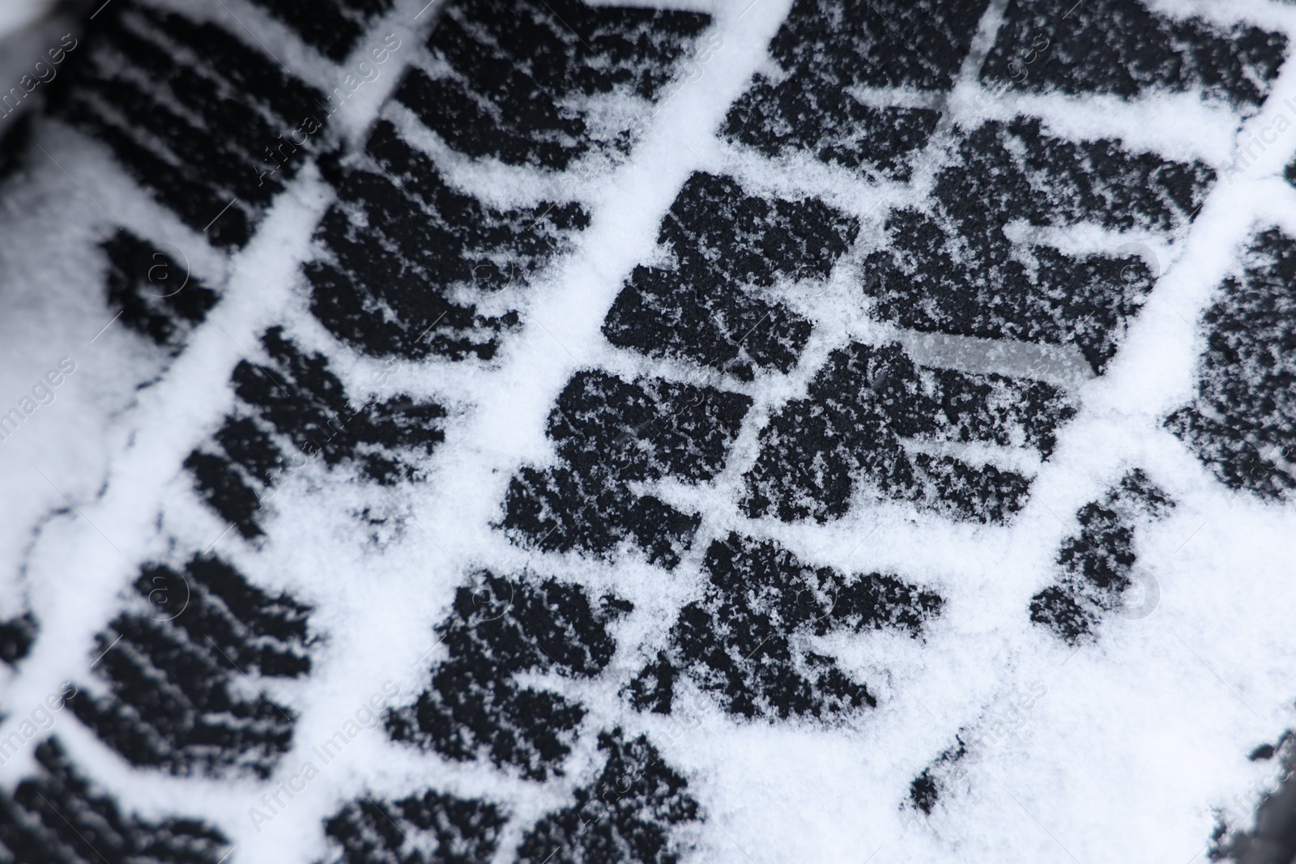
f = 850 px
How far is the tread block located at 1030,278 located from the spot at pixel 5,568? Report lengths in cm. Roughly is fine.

11

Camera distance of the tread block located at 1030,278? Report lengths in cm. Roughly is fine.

9

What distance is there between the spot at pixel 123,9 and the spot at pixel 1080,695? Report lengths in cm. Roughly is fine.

12

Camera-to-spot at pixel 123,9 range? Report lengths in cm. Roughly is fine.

9

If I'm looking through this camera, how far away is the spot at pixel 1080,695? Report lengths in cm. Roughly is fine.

9

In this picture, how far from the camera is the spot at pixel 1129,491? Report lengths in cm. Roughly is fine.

9

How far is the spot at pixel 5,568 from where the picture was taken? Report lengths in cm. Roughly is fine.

9

